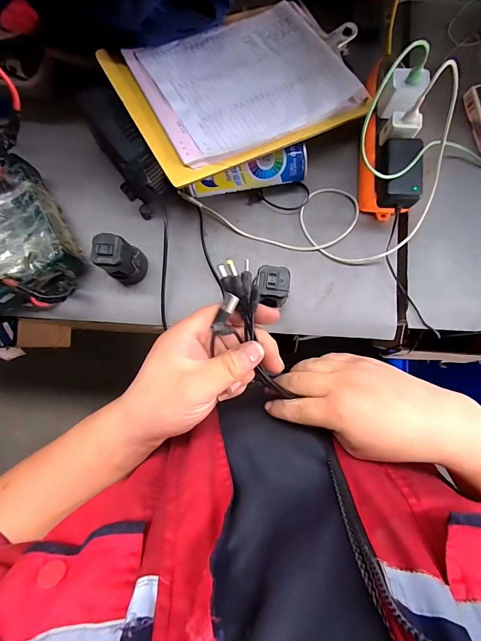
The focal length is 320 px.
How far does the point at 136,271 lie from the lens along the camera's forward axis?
43.4 centimetres

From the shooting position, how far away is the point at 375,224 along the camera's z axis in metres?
0.46

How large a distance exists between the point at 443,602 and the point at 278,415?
16.2cm

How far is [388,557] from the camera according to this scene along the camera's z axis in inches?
7.62

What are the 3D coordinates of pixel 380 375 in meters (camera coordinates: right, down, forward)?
(0.122, 0.048, 0.276)

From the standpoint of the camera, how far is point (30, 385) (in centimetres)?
175.6

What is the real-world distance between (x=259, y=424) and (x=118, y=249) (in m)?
0.26

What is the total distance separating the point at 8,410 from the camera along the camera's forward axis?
5.685 feet

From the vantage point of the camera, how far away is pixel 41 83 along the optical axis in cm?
45.5

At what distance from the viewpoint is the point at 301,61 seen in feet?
1.38

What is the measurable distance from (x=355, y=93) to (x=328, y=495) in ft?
1.51

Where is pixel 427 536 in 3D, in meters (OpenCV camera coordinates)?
(0.129, 0.149, 0.217)

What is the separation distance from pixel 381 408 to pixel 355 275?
0.24m

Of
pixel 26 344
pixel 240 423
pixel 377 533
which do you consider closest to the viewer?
pixel 377 533

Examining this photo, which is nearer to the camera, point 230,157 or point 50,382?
point 230,157

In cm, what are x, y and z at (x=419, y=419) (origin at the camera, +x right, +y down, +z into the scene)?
(14.2, 7.9, 25.0)

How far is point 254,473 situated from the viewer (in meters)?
0.27

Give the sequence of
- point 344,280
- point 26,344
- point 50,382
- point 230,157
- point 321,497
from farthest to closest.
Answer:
1. point 50,382
2. point 26,344
3. point 344,280
4. point 230,157
5. point 321,497

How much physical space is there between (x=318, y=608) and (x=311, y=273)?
360 mm

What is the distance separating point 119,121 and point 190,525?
42.3 cm

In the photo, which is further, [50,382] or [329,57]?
[50,382]

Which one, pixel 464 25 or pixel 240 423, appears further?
pixel 464 25

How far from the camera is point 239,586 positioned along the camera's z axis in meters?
0.18
